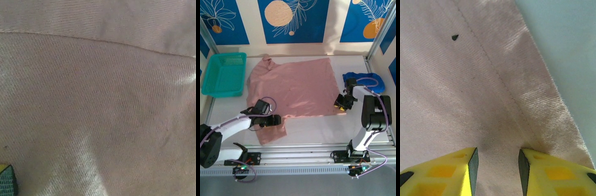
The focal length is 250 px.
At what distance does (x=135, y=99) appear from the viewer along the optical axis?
0.106 meters

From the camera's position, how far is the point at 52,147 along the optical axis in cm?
9.6

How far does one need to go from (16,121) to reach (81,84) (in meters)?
0.027

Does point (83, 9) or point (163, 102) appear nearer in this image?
point (83, 9)

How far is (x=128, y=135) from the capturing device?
109 mm

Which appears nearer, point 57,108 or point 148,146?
point 57,108

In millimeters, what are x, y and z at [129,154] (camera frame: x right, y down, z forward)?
(14, 25, 112)

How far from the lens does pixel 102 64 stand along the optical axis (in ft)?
0.314

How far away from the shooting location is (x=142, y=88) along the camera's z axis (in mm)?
105

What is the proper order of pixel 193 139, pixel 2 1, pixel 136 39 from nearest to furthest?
pixel 2 1
pixel 136 39
pixel 193 139

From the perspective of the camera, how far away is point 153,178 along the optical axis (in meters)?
0.122

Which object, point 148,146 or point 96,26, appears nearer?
point 96,26

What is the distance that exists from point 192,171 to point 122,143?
4.6cm

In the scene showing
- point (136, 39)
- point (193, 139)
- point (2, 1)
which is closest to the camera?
point (2, 1)

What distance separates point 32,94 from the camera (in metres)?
0.088

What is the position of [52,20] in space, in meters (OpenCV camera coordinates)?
(-0.016, -0.027, 0.084)

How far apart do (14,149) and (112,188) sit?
0.160 feet

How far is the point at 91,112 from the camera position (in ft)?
0.325

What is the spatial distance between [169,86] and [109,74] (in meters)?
0.030

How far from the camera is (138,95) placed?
0.346ft

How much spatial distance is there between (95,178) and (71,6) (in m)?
0.071

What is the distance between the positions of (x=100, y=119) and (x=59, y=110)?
18 mm

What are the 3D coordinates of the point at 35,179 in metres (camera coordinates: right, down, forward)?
(-0.024, 0.031, 0.096)
